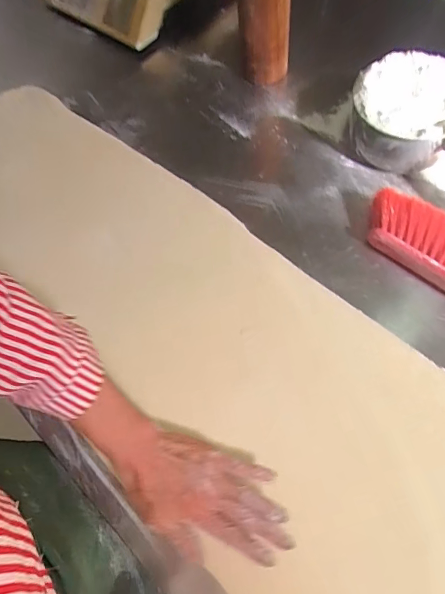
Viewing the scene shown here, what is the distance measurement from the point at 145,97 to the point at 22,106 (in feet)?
0.777

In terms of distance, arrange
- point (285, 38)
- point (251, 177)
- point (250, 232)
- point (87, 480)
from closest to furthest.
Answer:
point (87, 480) < point (250, 232) < point (251, 177) < point (285, 38)

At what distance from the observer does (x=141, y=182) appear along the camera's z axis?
67.4cm

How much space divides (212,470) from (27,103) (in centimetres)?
69.7

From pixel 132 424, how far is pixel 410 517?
30.1 cm

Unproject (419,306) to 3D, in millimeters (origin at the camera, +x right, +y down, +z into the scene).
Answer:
(249, 13, 511)

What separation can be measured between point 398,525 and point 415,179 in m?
0.469

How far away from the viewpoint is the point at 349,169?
24.87 inches

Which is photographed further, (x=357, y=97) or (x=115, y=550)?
(x=357, y=97)

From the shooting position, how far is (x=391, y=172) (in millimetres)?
615

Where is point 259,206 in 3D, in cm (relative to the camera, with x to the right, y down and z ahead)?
(5.5, -13.6, 61.0)

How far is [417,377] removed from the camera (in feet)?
1.524

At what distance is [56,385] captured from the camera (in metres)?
0.335

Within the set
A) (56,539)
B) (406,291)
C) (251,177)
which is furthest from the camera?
(251,177)

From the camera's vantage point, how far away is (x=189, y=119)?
28.02 inches

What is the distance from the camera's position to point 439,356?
486 millimetres

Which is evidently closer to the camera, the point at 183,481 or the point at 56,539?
the point at 56,539

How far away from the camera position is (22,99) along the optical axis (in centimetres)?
73.4

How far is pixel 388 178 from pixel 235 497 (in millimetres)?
501

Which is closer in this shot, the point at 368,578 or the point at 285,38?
the point at 368,578

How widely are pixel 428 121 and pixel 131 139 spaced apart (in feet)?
1.574

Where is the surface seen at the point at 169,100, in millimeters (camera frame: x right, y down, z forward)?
(-97, -360, 747)

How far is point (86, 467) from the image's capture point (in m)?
0.458
